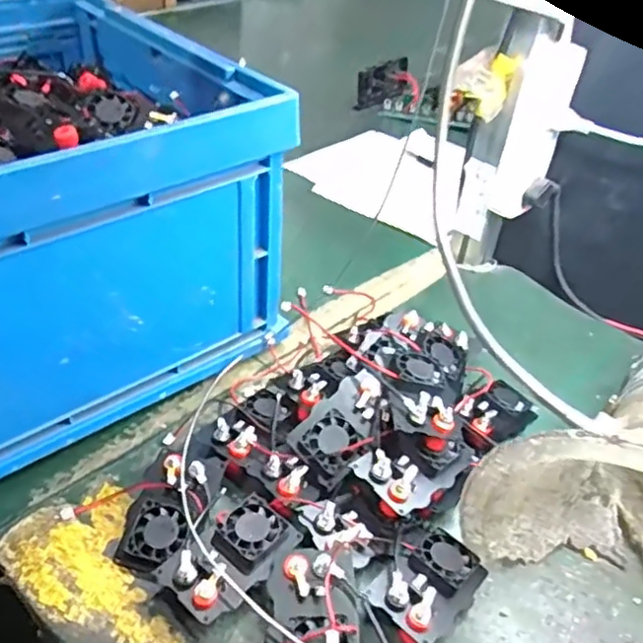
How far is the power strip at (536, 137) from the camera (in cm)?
67.9
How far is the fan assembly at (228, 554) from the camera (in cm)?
46.6
